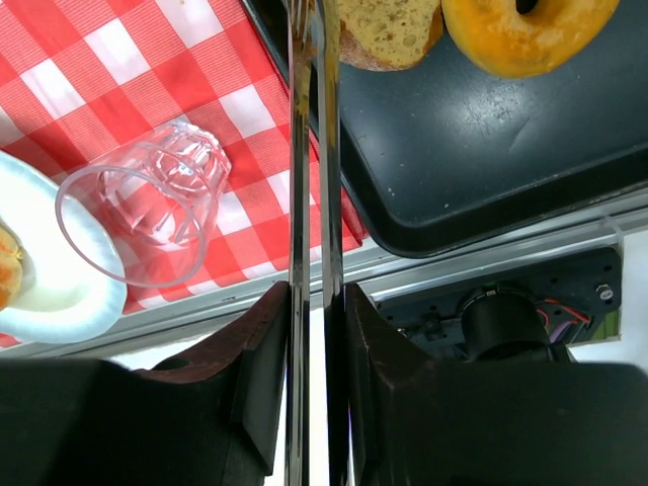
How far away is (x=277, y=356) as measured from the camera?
11.7cm

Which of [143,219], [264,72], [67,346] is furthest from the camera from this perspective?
[67,346]

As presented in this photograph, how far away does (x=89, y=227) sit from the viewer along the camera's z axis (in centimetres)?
26.7

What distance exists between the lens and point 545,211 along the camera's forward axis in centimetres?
27.7

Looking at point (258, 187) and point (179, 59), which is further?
point (258, 187)

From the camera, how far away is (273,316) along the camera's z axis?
4.27 inches

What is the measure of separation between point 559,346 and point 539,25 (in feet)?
0.67

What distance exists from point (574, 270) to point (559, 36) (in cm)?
19.6

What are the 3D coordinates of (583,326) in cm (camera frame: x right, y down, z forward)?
(22.7, 7.8, 35.6)

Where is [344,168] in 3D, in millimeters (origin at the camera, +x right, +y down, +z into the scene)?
(8, -49, 275)

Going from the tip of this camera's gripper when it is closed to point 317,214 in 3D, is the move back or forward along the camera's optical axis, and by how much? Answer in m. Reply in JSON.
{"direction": "forward", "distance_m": 0.147}

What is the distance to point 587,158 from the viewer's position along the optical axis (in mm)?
270

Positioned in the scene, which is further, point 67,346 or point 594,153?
point 67,346

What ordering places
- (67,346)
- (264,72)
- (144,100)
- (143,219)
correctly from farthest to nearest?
(67,346) → (143,219) → (144,100) → (264,72)

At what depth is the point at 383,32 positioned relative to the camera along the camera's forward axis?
171 mm

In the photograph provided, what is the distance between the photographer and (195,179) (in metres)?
0.28

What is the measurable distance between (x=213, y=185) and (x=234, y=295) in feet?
0.41

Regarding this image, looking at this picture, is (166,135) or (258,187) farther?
(258,187)

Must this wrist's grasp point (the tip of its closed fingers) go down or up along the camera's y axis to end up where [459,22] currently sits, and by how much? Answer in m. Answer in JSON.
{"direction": "up", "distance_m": 0.127}

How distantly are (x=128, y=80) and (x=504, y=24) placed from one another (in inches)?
8.88

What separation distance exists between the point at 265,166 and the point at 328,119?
156 mm

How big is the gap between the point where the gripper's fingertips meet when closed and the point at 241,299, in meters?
0.23

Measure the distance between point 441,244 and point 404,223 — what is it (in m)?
0.03

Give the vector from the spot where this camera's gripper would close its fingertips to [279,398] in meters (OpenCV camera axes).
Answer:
(-0.010, 0.029, -0.029)

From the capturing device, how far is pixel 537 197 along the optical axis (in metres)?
0.28

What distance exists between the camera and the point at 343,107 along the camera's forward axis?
0.857 feet

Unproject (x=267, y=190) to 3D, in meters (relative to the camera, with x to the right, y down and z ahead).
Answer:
(-0.049, -0.037, 0.297)
